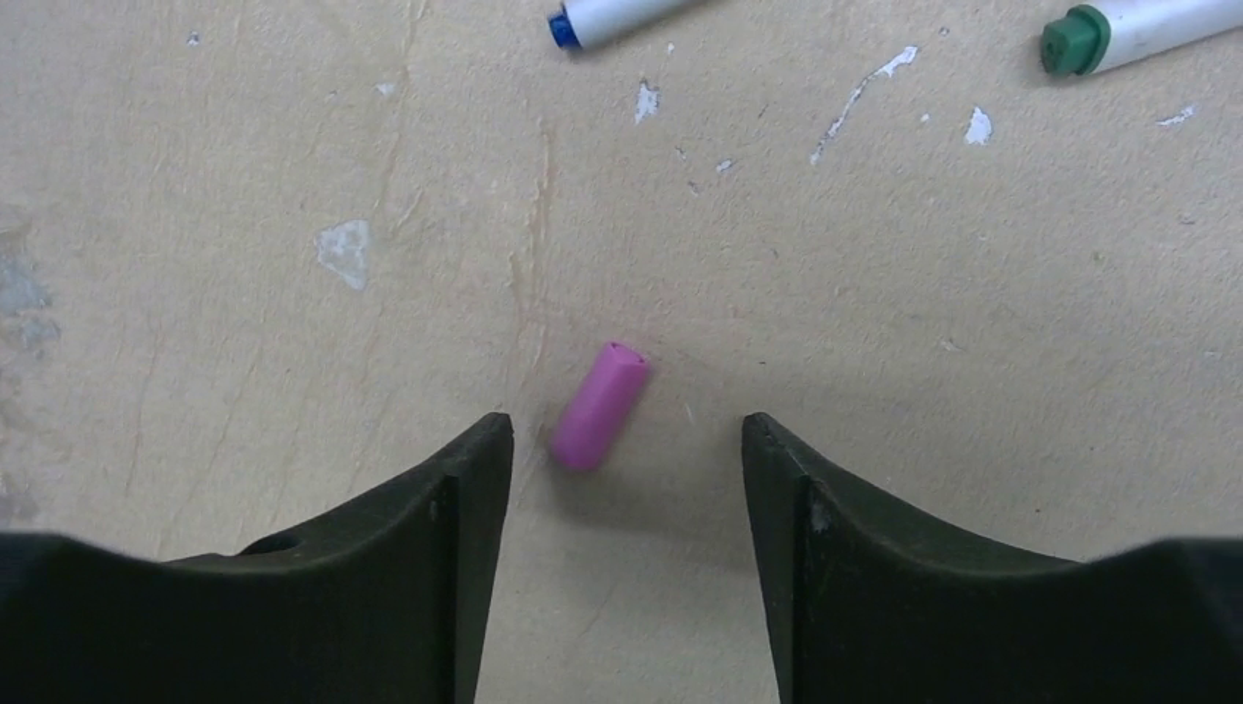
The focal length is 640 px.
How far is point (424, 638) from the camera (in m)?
0.086
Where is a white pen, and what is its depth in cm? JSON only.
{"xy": [1111, 33], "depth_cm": 11.5}
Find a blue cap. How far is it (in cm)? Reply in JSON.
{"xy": [563, 37], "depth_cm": 14.1}
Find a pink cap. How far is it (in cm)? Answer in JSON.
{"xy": [592, 418], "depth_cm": 15.3}
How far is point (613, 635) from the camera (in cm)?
16.9
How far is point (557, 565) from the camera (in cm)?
16.8
